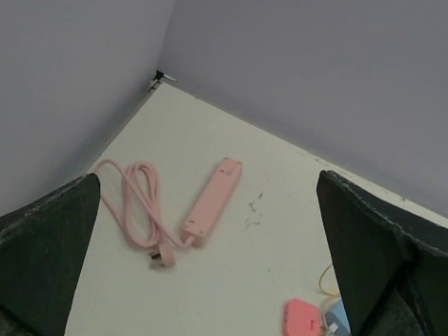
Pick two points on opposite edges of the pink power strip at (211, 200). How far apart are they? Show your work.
True size ~ 4.6 cm
Endpoints: (201, 195), (224, 207)
Apparent size = sqrt((224 - 201)**2 + (207 - 195)**2) = 26 px
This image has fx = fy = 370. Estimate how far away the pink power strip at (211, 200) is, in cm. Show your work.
Distance = focal length * true size / apparent size = 370 * 4.6 / 26 = 65.5 cm
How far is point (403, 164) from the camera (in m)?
0.91
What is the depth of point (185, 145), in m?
0.78
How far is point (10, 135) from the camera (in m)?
0.44
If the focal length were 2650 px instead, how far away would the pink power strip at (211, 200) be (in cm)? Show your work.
Distance = focal length * true size / apparent size = 2650 * 4.6 / 26 = 468.8 cm
